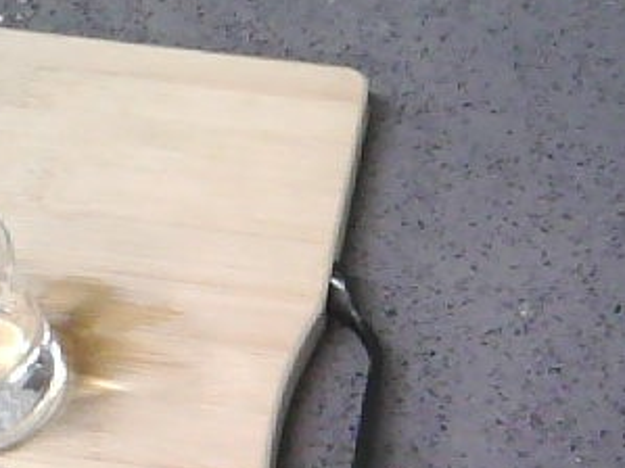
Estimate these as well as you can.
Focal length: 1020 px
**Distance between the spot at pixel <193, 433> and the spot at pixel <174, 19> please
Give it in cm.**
18.8 centimeters.

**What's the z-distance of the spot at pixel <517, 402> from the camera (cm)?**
31.1 centimeters.

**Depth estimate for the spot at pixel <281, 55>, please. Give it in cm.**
40.0 centimeters.

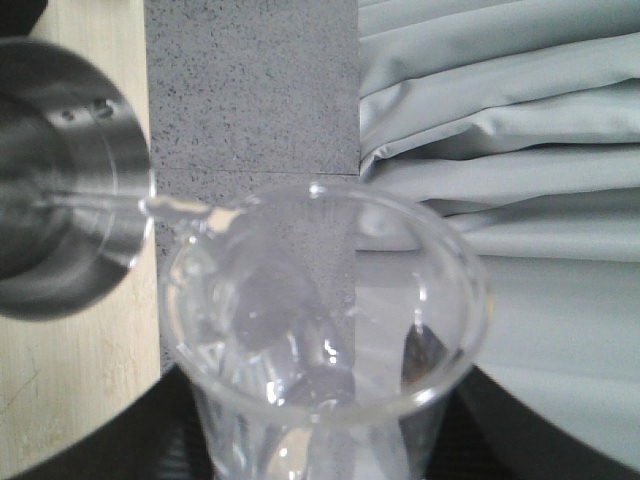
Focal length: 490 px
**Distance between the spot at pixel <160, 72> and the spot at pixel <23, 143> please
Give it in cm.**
20.4 centimeters.

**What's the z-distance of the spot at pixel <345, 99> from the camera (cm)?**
50.8 centimeters.

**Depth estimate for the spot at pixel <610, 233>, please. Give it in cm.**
44.2 centimeters.

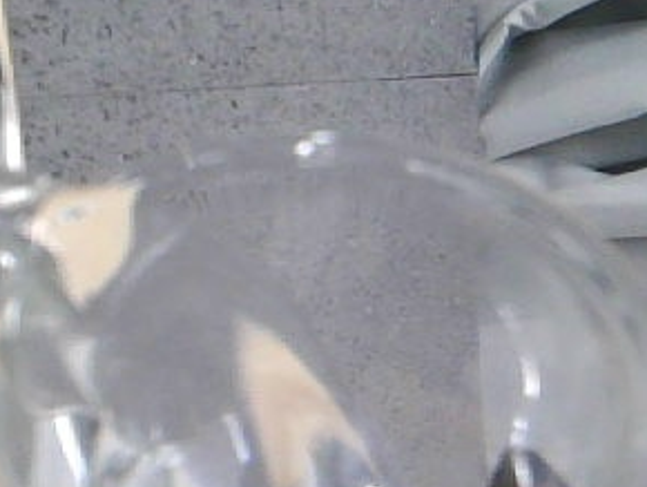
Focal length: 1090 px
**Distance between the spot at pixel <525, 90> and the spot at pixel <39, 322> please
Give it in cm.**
46.3 centimeters.

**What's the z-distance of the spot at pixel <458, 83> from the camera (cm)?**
52.1 centimeters.

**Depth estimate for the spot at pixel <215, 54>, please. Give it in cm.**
35.4 centimeters.

